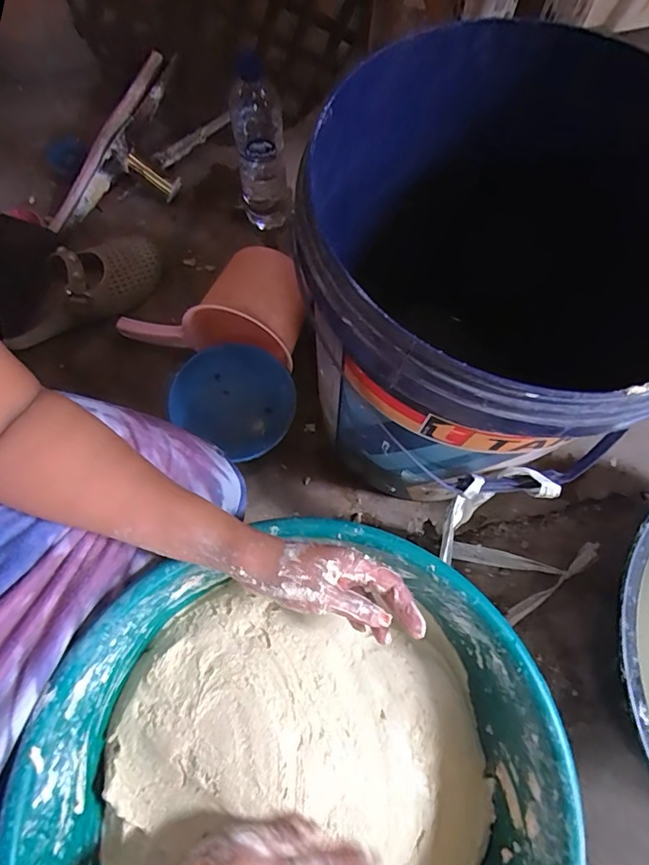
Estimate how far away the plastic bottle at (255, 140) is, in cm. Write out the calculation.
Edge pixels: (245, 51), (273, 229)
Physical size ≈ 24.8 cm
Size in the image = √((273 - 245)² + (229 - 51)²) = 180 px
Focal length ≈ 480 px
Distance from the camera = focal length · physical size / size in the image = 480 · 24.8 / 180 = 66.1 cm
